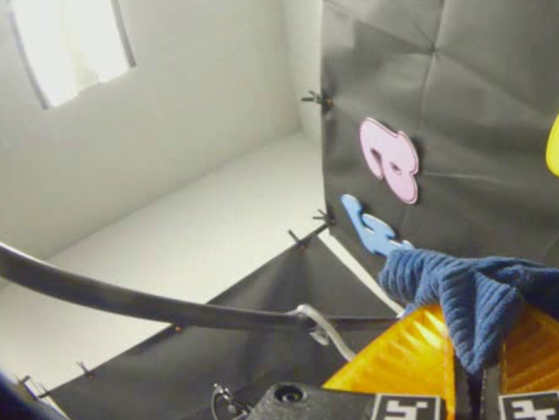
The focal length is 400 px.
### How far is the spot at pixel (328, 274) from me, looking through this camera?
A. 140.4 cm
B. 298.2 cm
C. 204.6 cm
A

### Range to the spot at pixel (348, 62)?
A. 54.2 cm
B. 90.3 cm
B

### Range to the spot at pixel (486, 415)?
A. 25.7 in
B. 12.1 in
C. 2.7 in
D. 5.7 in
C

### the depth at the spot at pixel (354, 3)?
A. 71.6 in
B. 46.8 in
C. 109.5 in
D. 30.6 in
D

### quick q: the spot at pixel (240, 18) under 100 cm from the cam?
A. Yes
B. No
B

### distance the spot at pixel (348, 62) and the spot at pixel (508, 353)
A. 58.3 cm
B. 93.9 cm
B

